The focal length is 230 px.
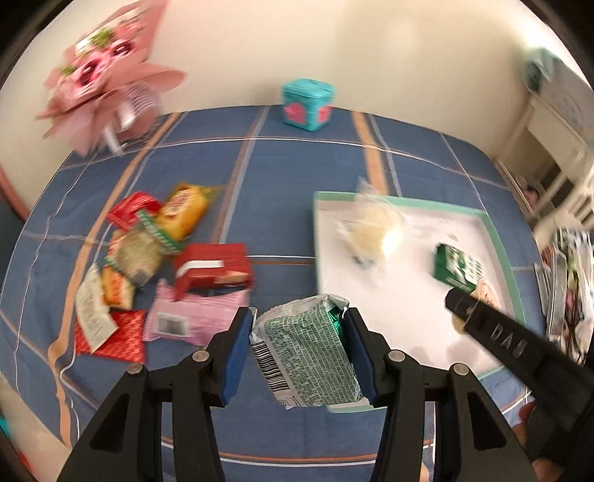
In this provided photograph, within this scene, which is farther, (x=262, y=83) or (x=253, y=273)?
(x=262, y=83)

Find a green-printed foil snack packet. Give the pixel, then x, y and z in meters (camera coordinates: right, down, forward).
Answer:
[310,361], at (0.007, 0.050, 0.099)

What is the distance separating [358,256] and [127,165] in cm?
44.5

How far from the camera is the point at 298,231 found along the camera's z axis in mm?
269

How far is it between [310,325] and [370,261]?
0.152m

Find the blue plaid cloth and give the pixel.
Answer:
(282, 167)

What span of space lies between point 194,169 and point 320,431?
383mm

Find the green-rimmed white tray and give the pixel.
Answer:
(499,252)

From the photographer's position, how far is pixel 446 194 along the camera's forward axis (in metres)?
0.322

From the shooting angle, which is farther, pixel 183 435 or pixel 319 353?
pixel 319 353

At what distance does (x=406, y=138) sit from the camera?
15.80 inches

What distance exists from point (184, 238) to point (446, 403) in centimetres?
27.8

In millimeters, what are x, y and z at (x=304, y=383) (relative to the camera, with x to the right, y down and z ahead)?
(5, 64, 100)

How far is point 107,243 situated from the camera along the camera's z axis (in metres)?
0.246

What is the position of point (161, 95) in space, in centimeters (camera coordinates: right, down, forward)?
(-32.8, -39.1, 38.2)

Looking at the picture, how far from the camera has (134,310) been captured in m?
0.205

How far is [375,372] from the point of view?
0.069m

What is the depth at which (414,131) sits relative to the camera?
0.428m

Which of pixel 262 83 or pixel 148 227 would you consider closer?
pixel 148 227

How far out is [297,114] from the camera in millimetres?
361
